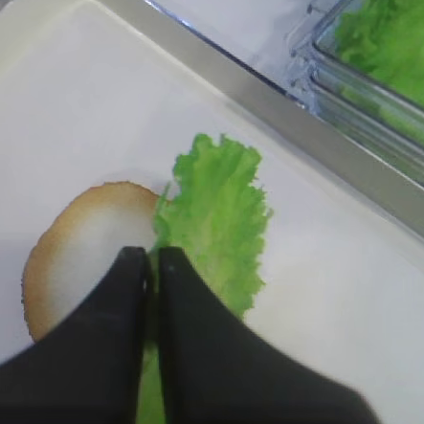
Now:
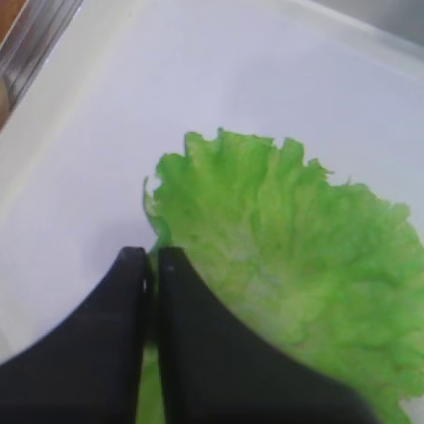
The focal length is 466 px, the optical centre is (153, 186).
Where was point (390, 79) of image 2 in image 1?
[229, 134]
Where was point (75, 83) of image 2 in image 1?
out of view
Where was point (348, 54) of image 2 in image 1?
[204, 110]
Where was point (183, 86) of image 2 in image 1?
[75, 109]
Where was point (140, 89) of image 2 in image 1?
[36, 104]
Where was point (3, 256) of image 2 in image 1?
out of view
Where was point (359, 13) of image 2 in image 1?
[215, 82]
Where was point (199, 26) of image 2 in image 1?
[95, 62]
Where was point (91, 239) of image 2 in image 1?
out of view
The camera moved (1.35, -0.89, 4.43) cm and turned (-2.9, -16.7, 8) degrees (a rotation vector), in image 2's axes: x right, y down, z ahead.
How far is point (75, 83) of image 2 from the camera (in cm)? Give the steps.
Match in image 1: out of view, so can't triangulate
Depth by eye ≈ 28.1 cm
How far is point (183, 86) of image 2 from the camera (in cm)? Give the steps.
Match in image 1: (75, 109)
Lens distortion: small
Without the rotation = (75, 109) rotated by (2.9, 16.7, -8) degrees = (200, 87)
Shift in x = 200 − 183 = 17 px
Pixels from centre = 200 − 153 = 47 px
Depth = (focal length × move right − pixels from centre × move ahead) ÷ shift = (466 × 1.35 − 47 × 4.43) ÷ 17 = (629.1 − 208.21) ÷ 17 = 420.89 ÷ 17 = 24.8 cm
